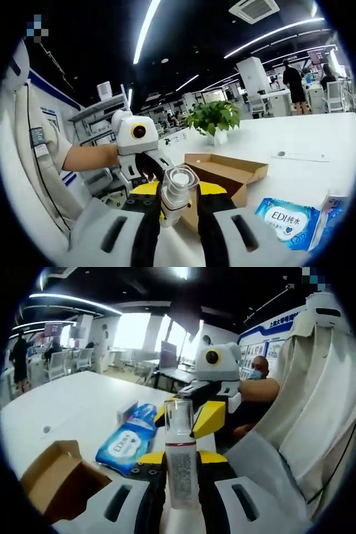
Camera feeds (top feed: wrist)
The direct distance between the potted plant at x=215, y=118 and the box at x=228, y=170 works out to 35.8 centimeters.
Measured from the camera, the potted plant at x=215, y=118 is 68.0 centimeters away.
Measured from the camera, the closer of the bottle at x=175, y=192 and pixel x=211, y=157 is the bottle at x=175, y=192.
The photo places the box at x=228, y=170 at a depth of 40.9 centimeters.
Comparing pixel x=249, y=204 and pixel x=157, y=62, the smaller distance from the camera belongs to pixel x=249, y=204.
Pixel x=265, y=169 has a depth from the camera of 26.8 centimeters.
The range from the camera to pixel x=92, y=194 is 135.3 centimeters.
